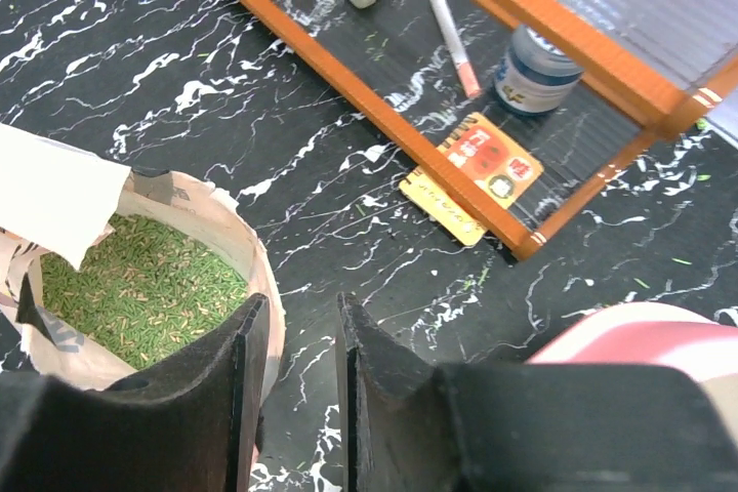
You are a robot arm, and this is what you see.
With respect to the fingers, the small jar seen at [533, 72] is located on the right.
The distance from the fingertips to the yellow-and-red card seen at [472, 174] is 28.0 cm.
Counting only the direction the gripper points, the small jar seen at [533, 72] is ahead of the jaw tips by 24.7 cm.
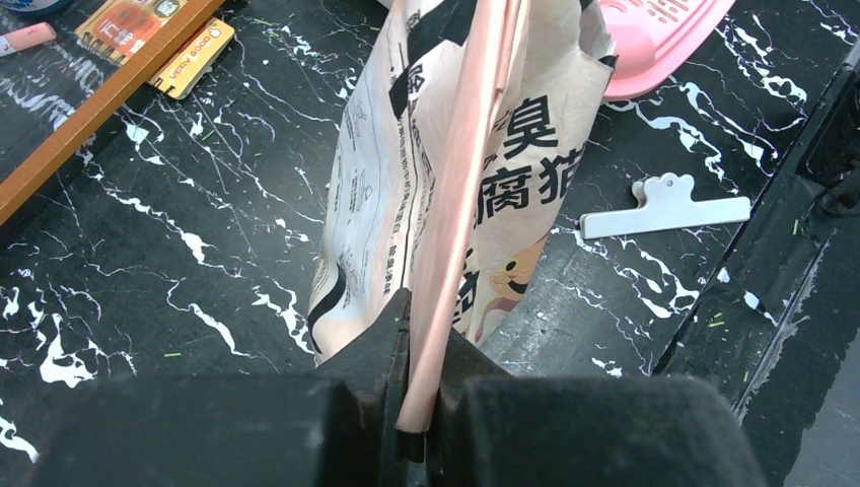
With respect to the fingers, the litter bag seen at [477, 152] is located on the right.
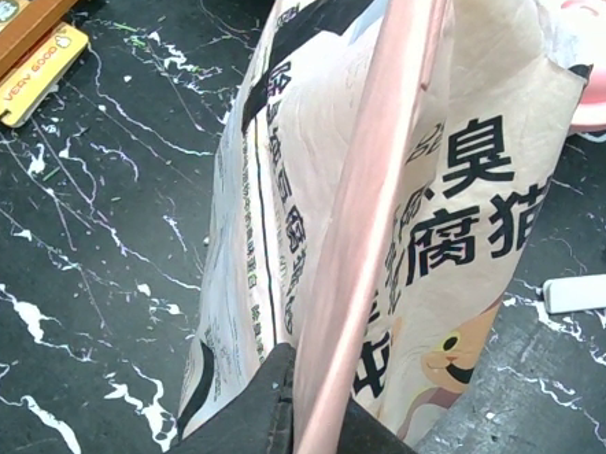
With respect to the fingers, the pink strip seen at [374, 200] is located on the right.
